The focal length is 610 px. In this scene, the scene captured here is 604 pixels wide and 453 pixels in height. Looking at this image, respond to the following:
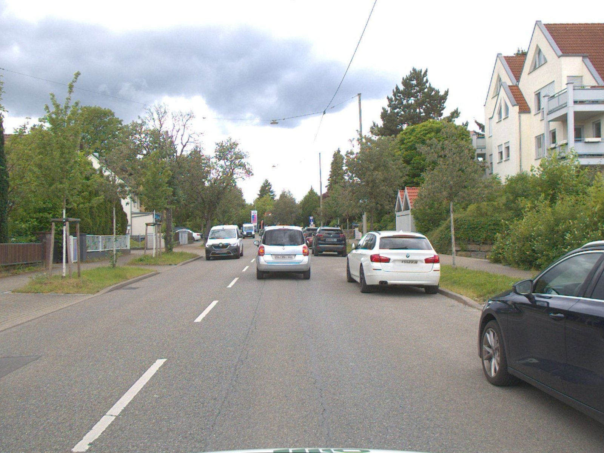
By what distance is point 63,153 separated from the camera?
54.4 ft

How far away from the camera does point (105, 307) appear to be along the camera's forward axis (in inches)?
521

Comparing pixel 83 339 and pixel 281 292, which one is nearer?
pixel 83 339

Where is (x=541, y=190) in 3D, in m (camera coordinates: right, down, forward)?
(9.00, -1.30, 23.08)

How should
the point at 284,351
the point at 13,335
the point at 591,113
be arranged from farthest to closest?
the point at 591,113 → the point at 13,335 → the point at 284,351

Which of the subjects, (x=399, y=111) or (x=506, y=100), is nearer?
(x=506, y=100)

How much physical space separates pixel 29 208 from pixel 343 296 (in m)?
14.6

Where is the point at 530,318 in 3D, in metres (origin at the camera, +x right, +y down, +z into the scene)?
(2.02, 0.77, 5.44)

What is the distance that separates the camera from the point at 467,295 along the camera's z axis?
13935 mm

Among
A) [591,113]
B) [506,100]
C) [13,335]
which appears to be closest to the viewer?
[13,335]

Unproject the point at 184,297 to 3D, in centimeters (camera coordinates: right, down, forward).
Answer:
(-281, 162, 1456)

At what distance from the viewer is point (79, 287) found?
1642 centimetres

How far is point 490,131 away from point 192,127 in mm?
24487

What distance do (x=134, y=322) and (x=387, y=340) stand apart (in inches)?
183

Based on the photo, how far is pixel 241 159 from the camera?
51.9 metres

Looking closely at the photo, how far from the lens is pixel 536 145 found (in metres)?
39.2

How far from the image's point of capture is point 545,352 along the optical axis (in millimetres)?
5209

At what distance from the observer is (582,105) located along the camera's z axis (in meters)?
32.6

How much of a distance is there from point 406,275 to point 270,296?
10.3 ft

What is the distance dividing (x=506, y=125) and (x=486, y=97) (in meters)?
7.09

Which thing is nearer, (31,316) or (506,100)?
(31,316)

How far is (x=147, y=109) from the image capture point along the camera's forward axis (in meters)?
33.9

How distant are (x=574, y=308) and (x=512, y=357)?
1.33 metres
